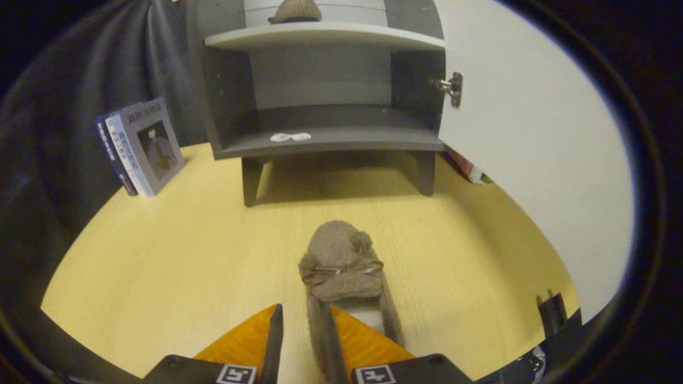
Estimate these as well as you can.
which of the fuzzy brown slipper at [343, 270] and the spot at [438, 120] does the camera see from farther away It would be the spot at [438, 120].
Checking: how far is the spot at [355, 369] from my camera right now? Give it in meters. Looks like 0.058 meters.
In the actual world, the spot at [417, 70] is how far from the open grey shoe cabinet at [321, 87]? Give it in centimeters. They're about 25.7 centimeters apart.
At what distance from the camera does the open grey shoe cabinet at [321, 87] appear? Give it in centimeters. Depth: 53.3 centimeters.
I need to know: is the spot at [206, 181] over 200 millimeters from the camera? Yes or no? Yes
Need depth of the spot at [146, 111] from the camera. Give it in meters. I'd estimate 0.342 meters.
